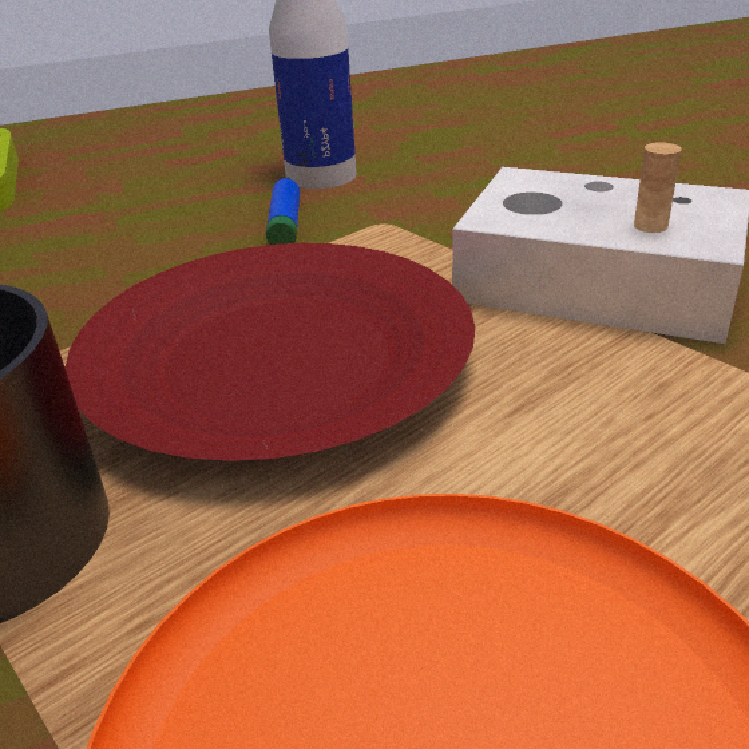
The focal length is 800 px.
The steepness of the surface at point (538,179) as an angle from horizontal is 0 degrees.
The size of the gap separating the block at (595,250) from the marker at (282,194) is 10.3 centimetres.
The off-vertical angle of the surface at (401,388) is 70 degrees.
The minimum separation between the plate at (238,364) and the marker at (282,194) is 3.2 centimetres.
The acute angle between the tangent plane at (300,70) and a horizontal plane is 90 degrees.
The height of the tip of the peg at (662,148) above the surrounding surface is 3.6 centimetres.
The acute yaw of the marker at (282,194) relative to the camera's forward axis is 1 degree.
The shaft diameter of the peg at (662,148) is 1.5 centimetres.
